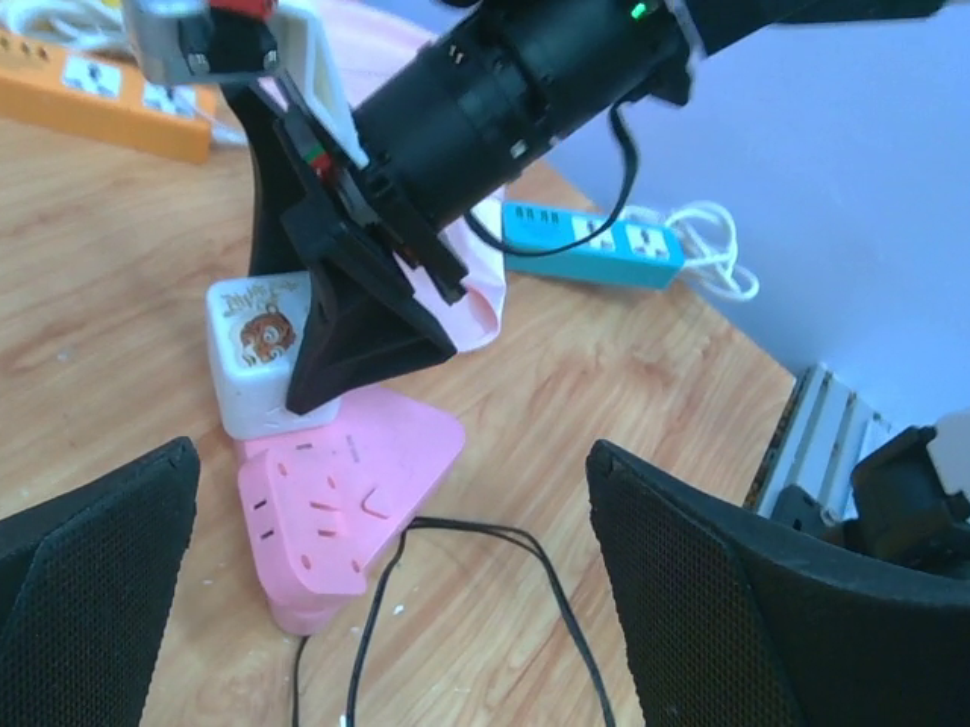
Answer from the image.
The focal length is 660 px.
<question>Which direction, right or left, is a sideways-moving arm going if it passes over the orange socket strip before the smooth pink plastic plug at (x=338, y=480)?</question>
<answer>right</answer>
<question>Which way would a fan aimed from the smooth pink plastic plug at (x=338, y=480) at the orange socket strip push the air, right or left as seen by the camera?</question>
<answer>left</answer>
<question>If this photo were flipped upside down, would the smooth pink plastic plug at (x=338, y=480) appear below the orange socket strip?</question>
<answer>no</answer>
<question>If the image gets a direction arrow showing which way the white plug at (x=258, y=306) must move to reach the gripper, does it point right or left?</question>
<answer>right</answer>
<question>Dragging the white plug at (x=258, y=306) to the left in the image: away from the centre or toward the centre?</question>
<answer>away from the centre</answer>
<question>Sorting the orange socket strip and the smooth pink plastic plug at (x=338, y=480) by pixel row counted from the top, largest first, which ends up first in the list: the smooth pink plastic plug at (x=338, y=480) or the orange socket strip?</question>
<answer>the smooth pink plastic plug</answer>
